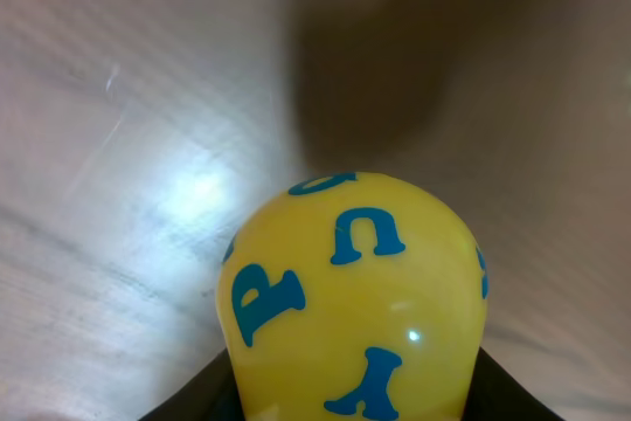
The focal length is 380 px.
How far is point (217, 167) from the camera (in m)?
0.154
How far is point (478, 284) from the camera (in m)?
0.070
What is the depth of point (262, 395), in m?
0.063
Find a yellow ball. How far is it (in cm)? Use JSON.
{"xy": [353, 285], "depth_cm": 5.9}
